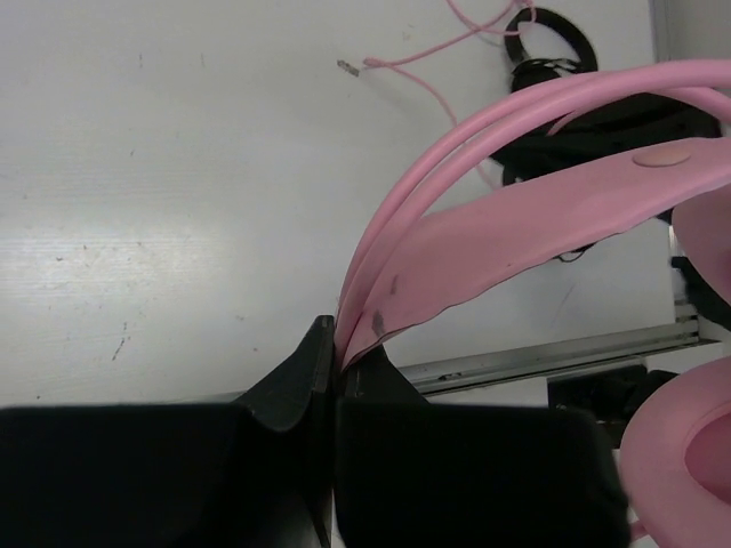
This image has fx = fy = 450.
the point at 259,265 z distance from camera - 51.9cm
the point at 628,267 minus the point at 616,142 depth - 44.8cm
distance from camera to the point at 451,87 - 61.4cm
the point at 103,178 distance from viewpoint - 46.6cm
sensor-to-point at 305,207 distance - 54.0cm
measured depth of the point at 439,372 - 59.6cm
